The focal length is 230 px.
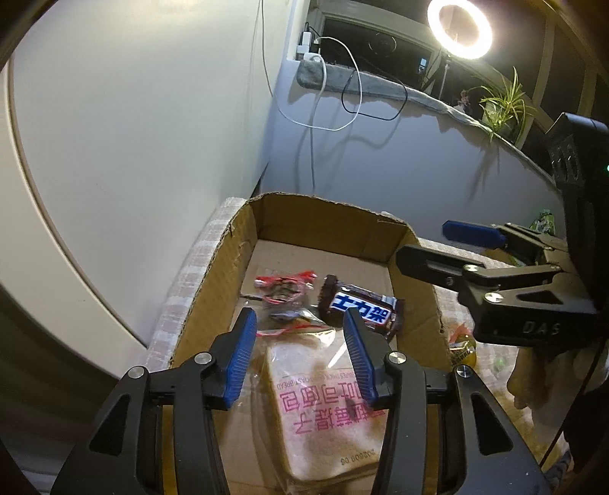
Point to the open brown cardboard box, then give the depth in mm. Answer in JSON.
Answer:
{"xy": [414, 304], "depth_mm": 180}

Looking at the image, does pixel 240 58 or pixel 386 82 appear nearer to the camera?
pixel 240 58

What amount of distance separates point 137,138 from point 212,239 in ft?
0.475

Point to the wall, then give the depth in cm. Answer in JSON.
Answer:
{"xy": [380, 163], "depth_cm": 62.7}

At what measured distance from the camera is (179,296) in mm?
192

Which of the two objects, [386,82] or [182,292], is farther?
[386,82]

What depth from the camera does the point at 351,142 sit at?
0.597m

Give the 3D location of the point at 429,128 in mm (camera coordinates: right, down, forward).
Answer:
(368, -353, 518)

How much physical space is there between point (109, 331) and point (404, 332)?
22.6 centimetres

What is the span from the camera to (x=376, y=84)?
0.458m

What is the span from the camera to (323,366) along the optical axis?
0.134 meters

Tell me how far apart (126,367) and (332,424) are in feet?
0.478

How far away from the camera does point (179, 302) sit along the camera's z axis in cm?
18.8

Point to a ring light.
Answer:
[459,28]

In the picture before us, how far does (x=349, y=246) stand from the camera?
24.7 cm

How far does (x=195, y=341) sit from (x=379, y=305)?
0.143 m

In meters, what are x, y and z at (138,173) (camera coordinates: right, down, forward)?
(-0.113, -0.057, 0.129)

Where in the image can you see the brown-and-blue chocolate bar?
(363,309)

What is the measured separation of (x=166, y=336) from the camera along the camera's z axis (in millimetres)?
164

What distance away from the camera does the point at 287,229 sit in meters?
0.243

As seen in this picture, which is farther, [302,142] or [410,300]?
[302,142]
